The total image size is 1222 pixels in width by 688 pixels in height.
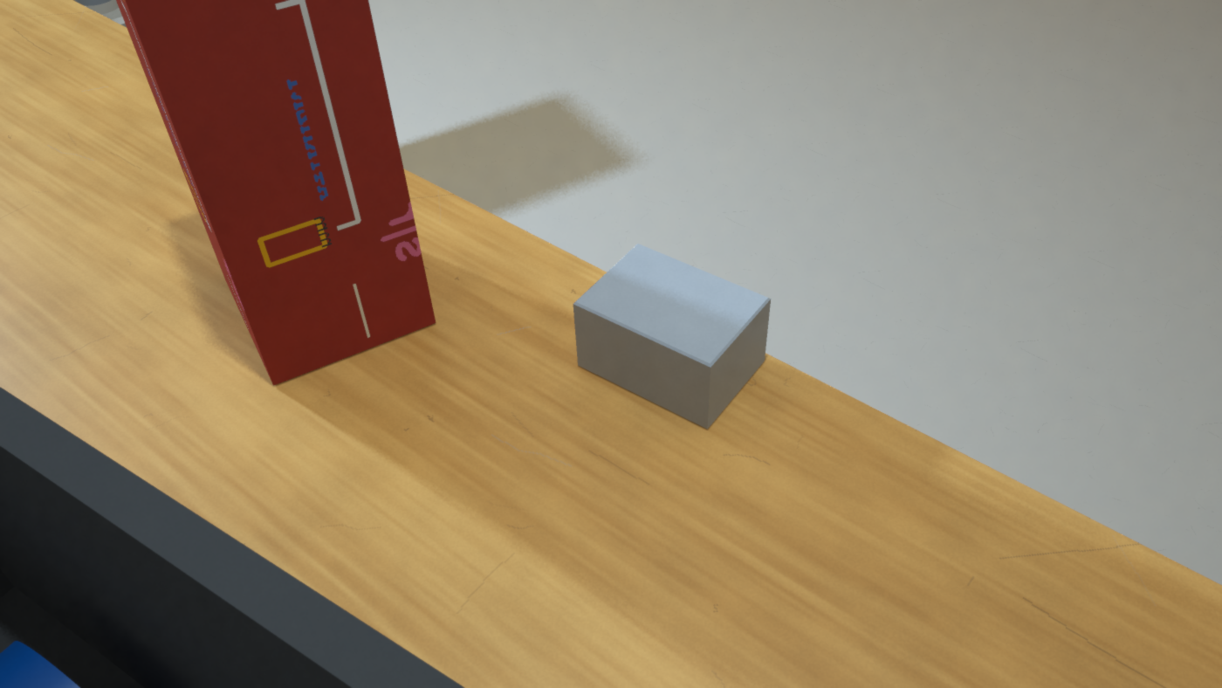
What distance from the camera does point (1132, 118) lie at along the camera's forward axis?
2084 mm

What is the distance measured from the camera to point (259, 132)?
304 millimetres

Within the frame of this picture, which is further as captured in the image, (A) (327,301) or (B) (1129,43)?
(B) (1129,43)

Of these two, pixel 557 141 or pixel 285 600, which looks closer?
pixel 285 600

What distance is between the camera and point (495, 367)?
1.211ft

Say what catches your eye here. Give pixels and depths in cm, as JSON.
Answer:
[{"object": "block", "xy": [671, 333], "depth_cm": 33.3}]

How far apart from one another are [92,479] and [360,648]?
0.064 metres

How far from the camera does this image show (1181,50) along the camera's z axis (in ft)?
7.459

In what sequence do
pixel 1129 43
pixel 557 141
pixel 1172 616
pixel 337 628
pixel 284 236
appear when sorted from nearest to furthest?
1. pixel 337 628
2. pixel 1172 616
3. pixel 284 236
4. pixel 557 141
5. pixel 1129 43

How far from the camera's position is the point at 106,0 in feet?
4.938

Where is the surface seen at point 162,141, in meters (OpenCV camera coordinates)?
(-0.213, -0.097, 0.485)

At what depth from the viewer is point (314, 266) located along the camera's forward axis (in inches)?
13.50

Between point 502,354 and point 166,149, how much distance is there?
221mm

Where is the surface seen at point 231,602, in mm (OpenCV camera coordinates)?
(-61, 42, 164)

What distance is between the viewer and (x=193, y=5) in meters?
0.273

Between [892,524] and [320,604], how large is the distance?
0.664 ft

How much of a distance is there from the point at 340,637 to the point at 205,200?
0.192m

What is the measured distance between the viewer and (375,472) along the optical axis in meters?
0.336
